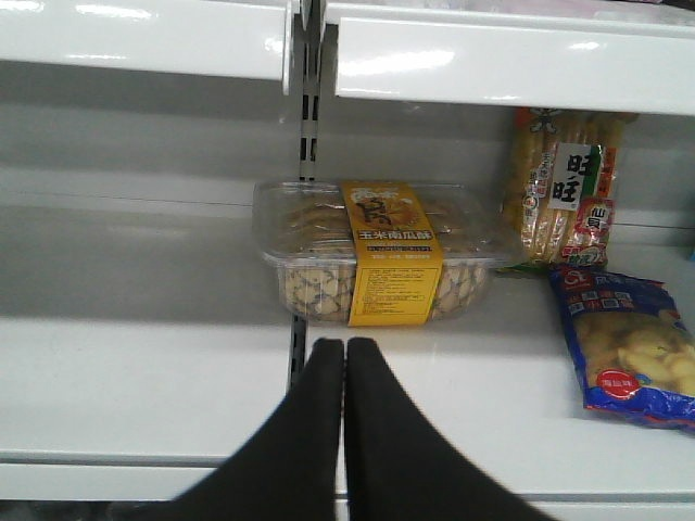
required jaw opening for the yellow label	2.8 inches
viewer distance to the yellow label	17.8 inches
